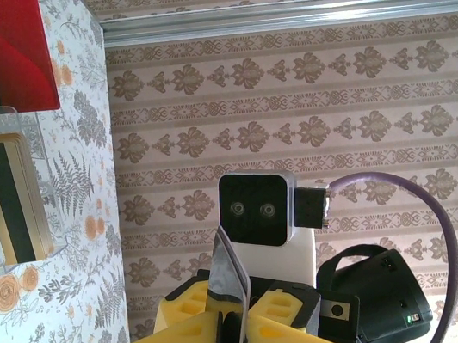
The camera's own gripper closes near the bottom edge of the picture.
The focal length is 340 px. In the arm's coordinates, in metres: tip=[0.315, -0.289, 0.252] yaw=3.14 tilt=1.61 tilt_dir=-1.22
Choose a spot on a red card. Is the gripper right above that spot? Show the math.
Red card: at (7, 52)
Where the gripper would land: left of the picture
Offset right in the picture: about -0.145 m (measured in the arm's xy plane; from this camera angle, the point appears right of the landing spot)
Offset up in the picture: about 0.144 m
Picture right, in the arm's axes = (cos(yaw), sin(yaw)) = (cos(3.14), sin(3.14)) = (-1.000, 0.002)
Picture up, in the arm's axes = (-sin(yaw), cos(yaw)) = (-0.002, -1.000)
Move = offset right * picture right + offset up * picture up = -0.145 * (-1.000, 0.002) + 0.144 * (-0.002, -1.000) = (0.145, -0.144) m
Goal = tip + move = (0.315, -0.289) + (0.145, -0.144) = (0.460, -0.433) m
Distance to move = sqrt(0.145^2 + (-0.144)^2) = 0.204 m
Lined up (within 0.02 m)? 0.204 >= 0.02, so no
